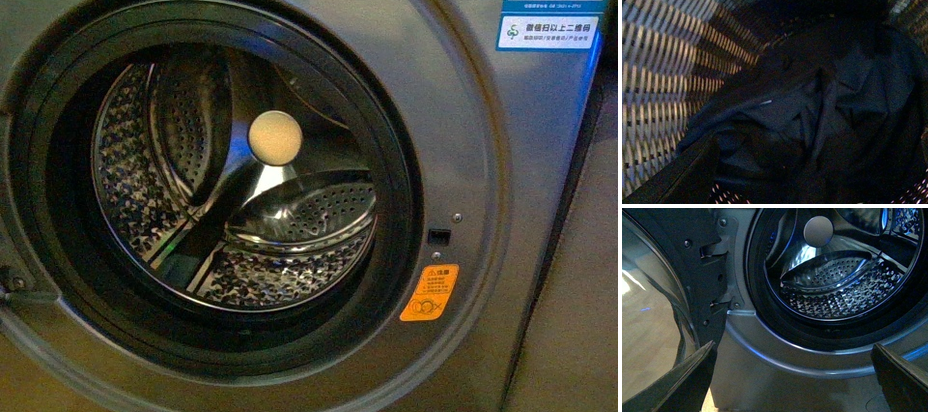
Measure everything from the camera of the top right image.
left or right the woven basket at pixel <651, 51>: left
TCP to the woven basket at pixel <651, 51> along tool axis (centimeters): 16.7
